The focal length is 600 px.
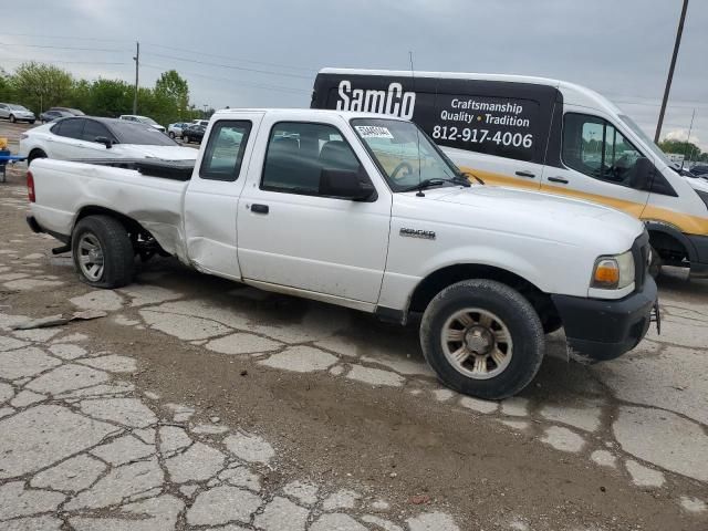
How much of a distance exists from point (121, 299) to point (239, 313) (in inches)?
44.1

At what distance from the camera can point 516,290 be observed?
3.79 metres

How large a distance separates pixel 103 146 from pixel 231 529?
368 inches

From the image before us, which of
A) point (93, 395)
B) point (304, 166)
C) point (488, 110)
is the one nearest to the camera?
point (93, 395)

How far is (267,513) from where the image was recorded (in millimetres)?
2627

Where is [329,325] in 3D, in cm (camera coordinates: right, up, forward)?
(-21, -51, 509)

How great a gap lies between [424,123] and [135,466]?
239 inches

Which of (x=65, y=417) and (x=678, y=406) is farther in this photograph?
(x=678, y=406)

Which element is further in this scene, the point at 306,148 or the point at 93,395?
the point at 306,148

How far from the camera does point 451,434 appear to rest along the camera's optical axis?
340 cm

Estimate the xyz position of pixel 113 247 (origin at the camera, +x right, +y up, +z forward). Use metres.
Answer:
(-2.19, 0.17, 5.50)

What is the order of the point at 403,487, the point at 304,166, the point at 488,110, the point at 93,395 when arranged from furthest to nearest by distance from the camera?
1. the point at 488,110
2. the point at 304,166
3. the point at 93,395
4. the point at 403,487

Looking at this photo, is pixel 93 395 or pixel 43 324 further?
pixel 43 324

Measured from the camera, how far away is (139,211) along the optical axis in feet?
17.6

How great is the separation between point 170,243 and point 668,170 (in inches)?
222

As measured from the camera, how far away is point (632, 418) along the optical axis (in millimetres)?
3762

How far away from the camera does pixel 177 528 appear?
251 cm

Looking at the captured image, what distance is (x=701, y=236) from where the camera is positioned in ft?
22.6

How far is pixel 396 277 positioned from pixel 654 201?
4.43m

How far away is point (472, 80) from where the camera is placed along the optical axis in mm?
7551

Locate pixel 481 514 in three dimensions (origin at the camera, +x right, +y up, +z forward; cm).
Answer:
(57, -112, 270)

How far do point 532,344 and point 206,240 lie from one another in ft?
8.90

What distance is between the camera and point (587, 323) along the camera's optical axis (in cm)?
351
